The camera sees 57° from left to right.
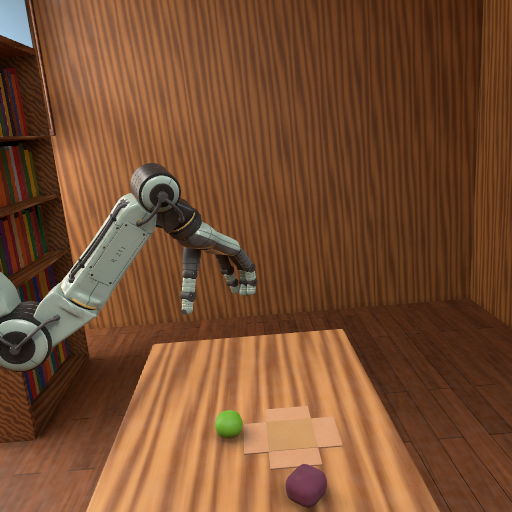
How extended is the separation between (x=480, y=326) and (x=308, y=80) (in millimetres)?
2257

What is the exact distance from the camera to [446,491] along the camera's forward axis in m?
1.999

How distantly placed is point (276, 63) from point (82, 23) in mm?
1439

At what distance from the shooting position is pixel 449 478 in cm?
207.0

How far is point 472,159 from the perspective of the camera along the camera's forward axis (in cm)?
378.3

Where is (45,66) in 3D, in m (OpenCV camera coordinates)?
(-1.557, -1.402, 3.496)

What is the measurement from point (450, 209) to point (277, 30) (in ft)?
6.451

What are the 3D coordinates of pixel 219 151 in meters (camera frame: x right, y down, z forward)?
(-0.285, -0.817, 3.696)

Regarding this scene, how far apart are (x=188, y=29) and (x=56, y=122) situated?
1.217 metres

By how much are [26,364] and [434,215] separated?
365.0cm

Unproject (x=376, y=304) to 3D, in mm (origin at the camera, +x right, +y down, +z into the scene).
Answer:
(1037, 417, 4068)

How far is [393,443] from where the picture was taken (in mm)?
954

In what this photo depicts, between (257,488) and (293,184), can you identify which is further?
(293,184)

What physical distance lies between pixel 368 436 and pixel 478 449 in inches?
62.73

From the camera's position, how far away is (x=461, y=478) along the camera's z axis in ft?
6.775

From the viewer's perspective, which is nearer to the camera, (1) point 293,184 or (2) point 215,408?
(2) point 215,408

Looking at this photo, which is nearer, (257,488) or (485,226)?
(257,488)

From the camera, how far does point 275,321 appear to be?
3904 mm

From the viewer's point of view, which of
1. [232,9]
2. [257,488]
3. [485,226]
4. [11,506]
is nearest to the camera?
[257,488]

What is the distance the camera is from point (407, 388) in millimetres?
2788

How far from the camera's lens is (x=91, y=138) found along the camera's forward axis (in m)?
3.637

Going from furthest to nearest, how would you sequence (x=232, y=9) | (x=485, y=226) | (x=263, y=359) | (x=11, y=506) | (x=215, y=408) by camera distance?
1. (x=485, y=226)
2. (x=232, y=9)
3. (x=11, y=506)
4. (x=263, y=359)
5. (x=215, y=408)

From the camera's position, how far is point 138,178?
76.5cm
